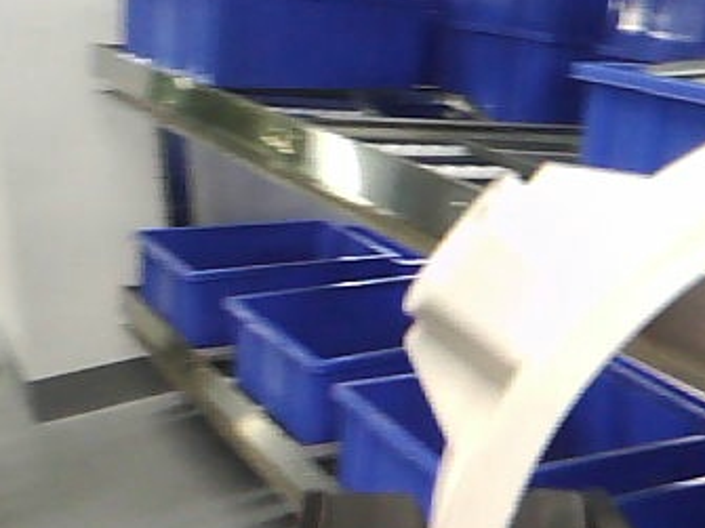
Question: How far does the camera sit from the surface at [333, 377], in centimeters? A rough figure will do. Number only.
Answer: 170

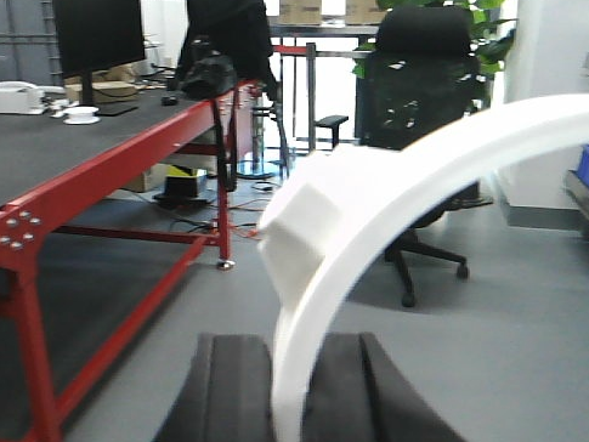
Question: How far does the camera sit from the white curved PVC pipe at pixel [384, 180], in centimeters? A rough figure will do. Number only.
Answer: 9

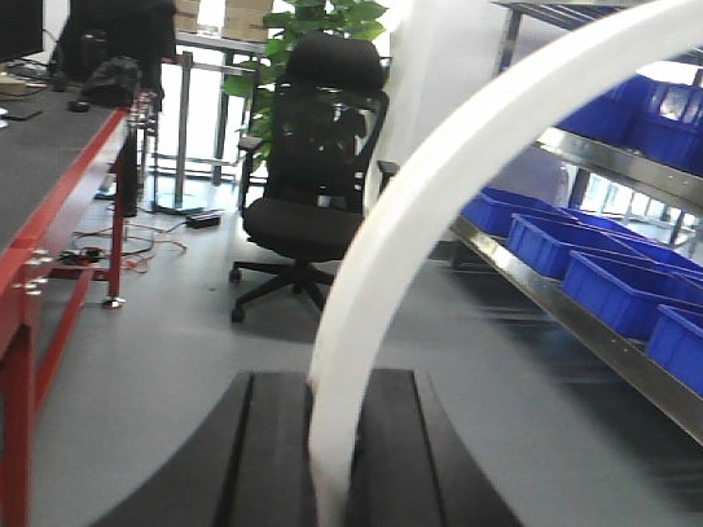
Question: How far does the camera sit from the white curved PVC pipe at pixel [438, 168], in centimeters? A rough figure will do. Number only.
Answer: 8

